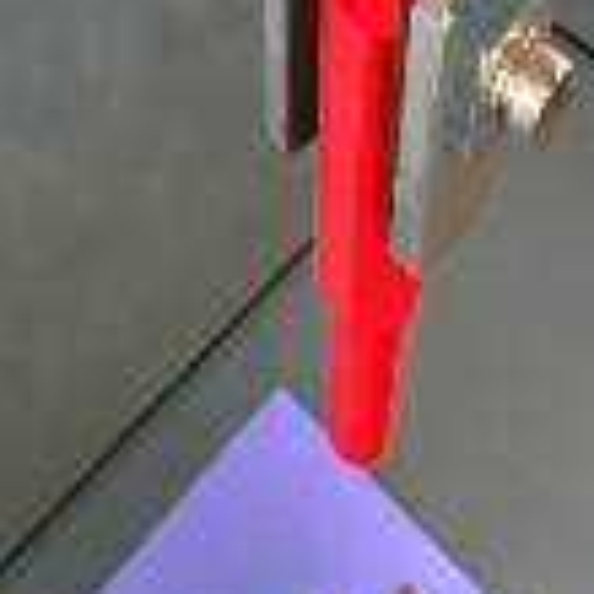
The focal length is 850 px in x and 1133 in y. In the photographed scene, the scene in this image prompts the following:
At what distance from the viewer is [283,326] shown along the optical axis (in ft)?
1.720

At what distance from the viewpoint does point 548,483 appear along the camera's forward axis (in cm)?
46.3

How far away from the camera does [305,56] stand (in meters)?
0.150

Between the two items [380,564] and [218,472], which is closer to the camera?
[380,564]

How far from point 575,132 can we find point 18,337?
0.393 meters

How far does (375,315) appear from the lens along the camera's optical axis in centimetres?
17.0

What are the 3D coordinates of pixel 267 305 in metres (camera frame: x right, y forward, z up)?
(-0.018, 0.534, -0.004)

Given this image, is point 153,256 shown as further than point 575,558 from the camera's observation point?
Yes

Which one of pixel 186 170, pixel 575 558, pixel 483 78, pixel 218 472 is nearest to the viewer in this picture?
pixel 483 78

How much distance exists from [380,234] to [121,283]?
1.128 ft

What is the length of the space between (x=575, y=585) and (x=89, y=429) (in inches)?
10.55

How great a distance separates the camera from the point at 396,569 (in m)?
0.383

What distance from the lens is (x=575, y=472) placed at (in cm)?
46.5

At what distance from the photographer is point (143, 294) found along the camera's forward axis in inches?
19.21

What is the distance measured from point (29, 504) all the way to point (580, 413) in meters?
0.310

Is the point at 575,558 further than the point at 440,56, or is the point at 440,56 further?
the point at 575,558

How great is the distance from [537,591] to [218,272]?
227 millimetres

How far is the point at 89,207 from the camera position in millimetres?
472

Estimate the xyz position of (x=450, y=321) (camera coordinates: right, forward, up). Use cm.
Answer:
(9.5, 52.2, -1.1)

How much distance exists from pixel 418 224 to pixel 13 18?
1.226 ft

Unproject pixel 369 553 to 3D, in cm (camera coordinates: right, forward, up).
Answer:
(3.4, 38.7, -8.9)

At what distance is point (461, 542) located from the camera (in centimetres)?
44.7

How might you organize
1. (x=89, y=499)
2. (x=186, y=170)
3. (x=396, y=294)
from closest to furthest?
(x=396, y=294) → (x=89, y=499) → (x=186, y=170)
